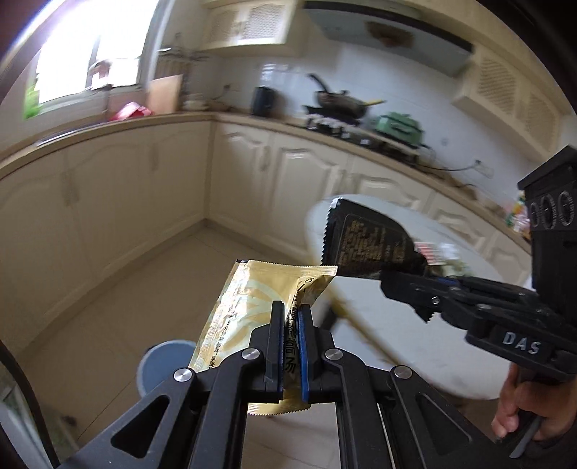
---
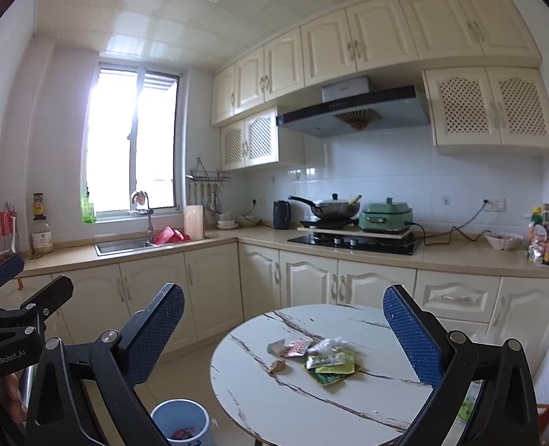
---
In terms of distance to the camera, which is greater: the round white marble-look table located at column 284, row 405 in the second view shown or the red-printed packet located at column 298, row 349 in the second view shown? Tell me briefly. That would be the red-printed packet.
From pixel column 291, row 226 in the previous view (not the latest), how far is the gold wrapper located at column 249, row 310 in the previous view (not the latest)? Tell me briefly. That's roughly 126.1 cm.
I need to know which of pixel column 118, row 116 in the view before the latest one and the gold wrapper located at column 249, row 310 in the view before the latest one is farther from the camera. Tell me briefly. The more distant is pixel column 118, row 116 in the view before the latest one.
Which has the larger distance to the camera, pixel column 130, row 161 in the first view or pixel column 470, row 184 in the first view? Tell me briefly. Looks like pixel column 470, row 184 in the first view.
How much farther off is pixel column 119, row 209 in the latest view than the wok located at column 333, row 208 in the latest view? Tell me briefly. It's 30.9 cm farther away.
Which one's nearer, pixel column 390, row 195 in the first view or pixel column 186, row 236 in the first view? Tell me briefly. Pixel column 390, row 195 in the first view is in front.
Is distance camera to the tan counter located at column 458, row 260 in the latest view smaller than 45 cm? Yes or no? No.
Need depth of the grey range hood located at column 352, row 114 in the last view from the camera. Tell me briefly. Around 116.5 cm.
